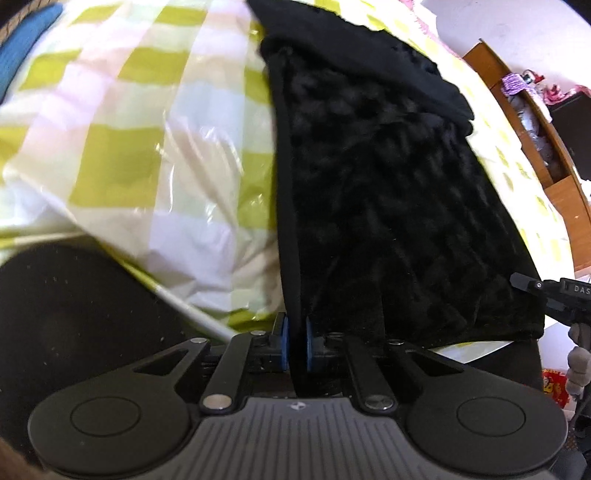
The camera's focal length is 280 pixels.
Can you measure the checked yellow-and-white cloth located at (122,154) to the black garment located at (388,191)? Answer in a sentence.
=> The straight-line distance between the checked yellow-and-white cloth located at (122,154) and the black garment located at (388,191) is 20.4 centimeters.
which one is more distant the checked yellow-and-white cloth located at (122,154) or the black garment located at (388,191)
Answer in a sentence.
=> Of the pair the checked yellow-and-white cloth located at (122,154) and the black garment located at (388,191), the one farther out is the black garment.
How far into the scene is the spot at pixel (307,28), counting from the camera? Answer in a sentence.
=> The spot at pixel (307,28) is at a depth of 25.0 centimeters.
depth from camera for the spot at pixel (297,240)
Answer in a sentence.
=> The spot at pixel (297,240) lies at roughly 17.2 centimeters from the camera.
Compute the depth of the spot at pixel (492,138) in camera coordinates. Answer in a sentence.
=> In this image, the depth of the spot at pixel (492,138) is roughly 48.3 centimeters.
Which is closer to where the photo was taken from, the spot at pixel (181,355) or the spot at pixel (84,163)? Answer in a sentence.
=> In the depth comparison of the spot at pixel (181,355) and the spot at pixel (84,163), the closer one is the spot at pixel (181,355).
